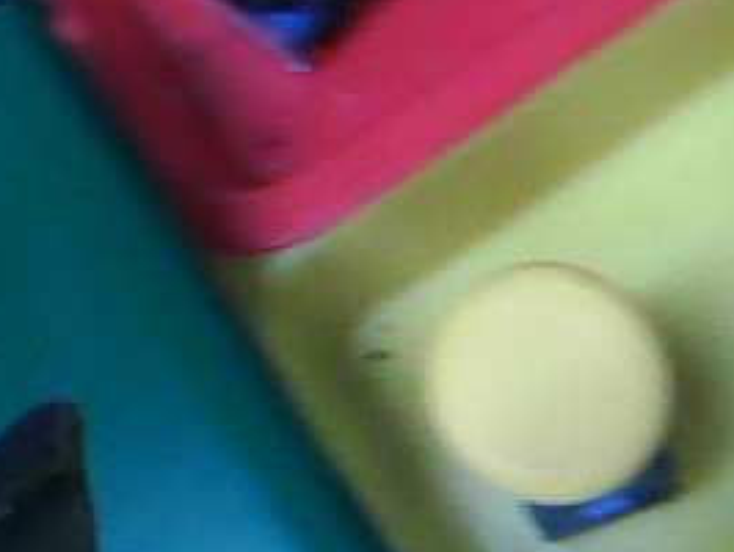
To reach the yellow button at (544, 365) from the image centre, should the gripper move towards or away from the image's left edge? away from
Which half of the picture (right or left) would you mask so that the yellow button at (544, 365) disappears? right
